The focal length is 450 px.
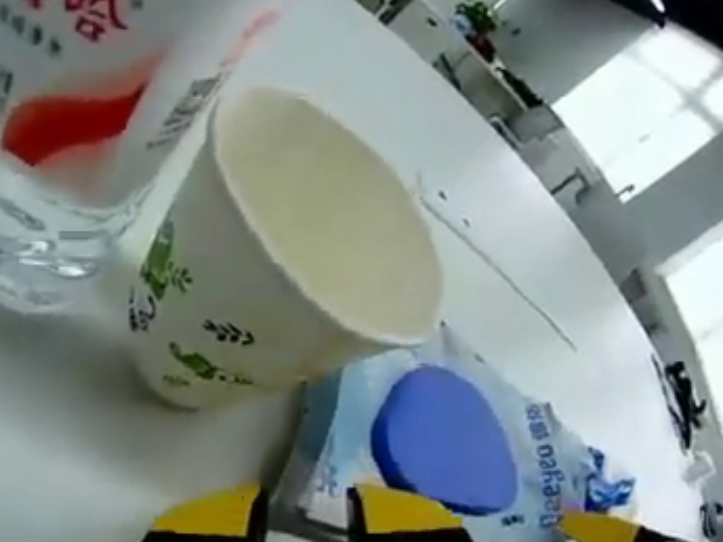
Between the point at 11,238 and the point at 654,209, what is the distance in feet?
11.21

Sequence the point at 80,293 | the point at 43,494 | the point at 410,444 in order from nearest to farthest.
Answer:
1. the point at 43,494
2. the point at 80,293
3. the point at 410,444

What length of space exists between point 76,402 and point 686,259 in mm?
3162

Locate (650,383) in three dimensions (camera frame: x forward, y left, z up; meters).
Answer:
(0.939, -0.753, -0.271)

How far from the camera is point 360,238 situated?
12.4cm

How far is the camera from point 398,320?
10.3 cm

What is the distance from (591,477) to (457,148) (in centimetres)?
42.9

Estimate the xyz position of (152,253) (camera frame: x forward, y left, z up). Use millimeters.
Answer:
(104, 53, 5)

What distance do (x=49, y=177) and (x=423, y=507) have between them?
0.11 metres

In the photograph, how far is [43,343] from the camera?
105 millimetres

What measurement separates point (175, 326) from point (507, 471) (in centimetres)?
20.2

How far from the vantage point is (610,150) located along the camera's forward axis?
11.062 ft

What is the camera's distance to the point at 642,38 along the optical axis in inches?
137.12

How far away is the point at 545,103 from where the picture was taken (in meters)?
3.02

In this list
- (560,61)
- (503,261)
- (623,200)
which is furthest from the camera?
(560,61)

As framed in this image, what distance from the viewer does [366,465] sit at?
0.16 m

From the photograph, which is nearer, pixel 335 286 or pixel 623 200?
pixel 335 286

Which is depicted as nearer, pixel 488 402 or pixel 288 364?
pixel 288 364

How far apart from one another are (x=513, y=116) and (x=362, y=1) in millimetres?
1413

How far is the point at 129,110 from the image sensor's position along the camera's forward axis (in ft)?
0.20

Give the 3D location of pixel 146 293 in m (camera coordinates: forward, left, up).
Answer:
(0.105, 0.055, -0.005)

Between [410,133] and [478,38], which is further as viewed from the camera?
[478,38]

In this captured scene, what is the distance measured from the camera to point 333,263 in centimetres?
12.6
